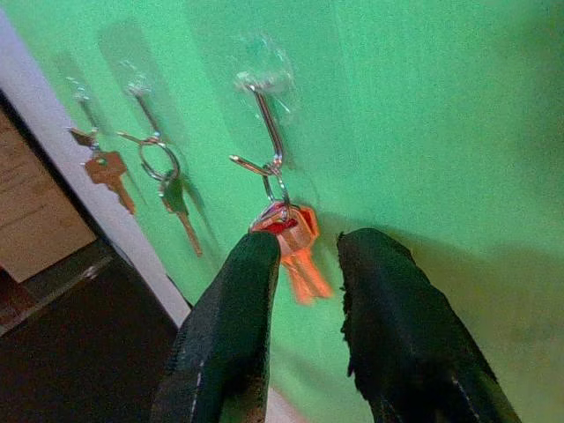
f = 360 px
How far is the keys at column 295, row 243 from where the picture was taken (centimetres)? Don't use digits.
twelve centimetres
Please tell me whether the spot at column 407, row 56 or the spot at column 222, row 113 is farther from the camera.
the spot at column 222, row 113
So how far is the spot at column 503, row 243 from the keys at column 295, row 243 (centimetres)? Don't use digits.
six centimetres
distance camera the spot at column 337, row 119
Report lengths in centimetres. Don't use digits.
nine centimetres
